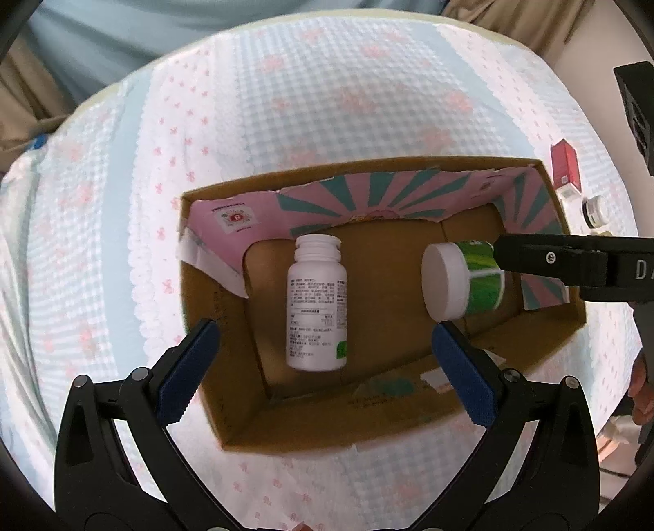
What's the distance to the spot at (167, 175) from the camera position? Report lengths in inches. It's about 10 inches away.
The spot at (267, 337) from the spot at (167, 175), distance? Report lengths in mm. Close to 223 millimetres.
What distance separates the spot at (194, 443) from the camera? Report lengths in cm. Around 18 centimetres.
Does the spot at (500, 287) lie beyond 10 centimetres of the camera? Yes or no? yes
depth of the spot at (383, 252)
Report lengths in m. Its depth is about 0.23 metres.
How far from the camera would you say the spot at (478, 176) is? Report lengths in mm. Approximately 174 millimetres.
